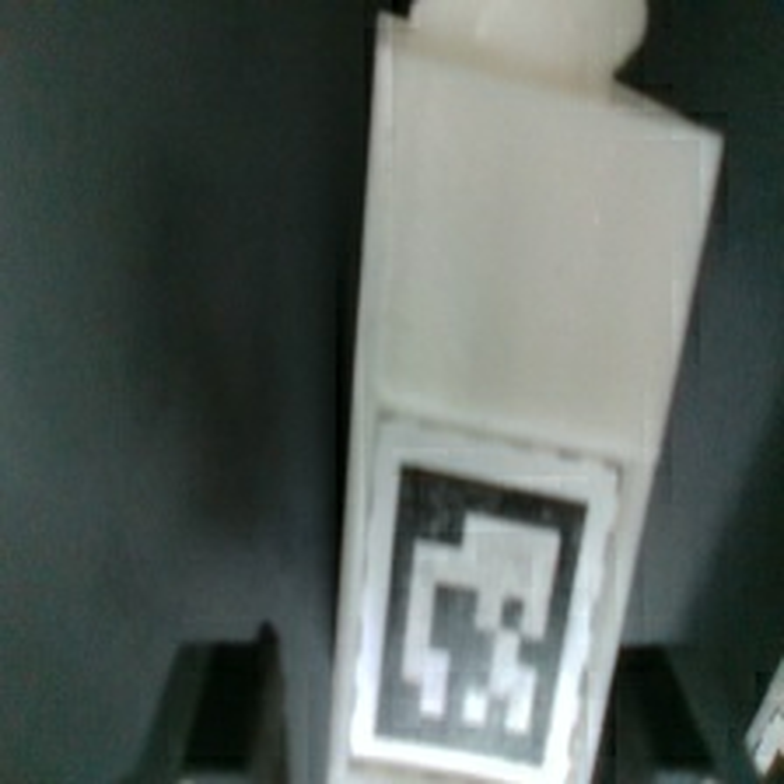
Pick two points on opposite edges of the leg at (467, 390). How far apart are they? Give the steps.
Real size: about 3.0 cm
Edge pixels: (356, 383), (667, 404)
Size in pixels = sqrt((667 - 356)^2 + (404 - 383)^2) = 312 px
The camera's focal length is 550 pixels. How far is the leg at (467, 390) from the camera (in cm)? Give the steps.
Depth = focal length * real size / size in pixels = 550 * 3.0 / 312 = 5.3 cm
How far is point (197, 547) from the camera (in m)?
0.091
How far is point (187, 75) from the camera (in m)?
0.075
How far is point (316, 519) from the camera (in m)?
0.091
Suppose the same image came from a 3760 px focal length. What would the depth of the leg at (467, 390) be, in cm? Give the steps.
Depth = focal length * real size / size in pixels = 3760 * 3.0 / 312 = 36.2 cm
